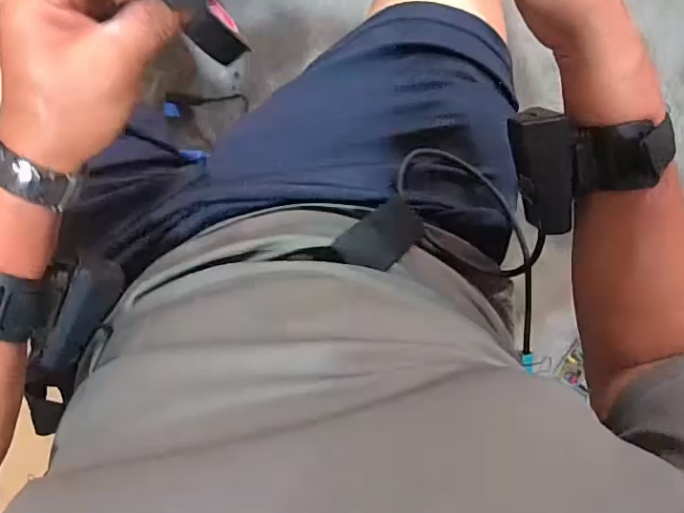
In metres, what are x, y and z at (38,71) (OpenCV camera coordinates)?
(-0.130, -0.082, 0.223)

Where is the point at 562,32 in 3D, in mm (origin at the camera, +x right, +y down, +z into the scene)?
(125, -115, 284)

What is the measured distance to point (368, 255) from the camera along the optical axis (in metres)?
0.342

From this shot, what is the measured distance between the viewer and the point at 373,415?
8.06 inches

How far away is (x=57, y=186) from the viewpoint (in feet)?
0.821

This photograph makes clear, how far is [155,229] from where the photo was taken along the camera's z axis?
0.414 m

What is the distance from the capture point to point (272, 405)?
21.9 centimetres

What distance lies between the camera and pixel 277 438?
20.1 centimetres

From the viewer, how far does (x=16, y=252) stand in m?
0.251

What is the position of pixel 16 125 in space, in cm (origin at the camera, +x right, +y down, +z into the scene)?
(-14.7, -6.0, 23.3)

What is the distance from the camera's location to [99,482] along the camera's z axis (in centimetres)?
19.8

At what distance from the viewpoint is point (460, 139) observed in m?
0.435
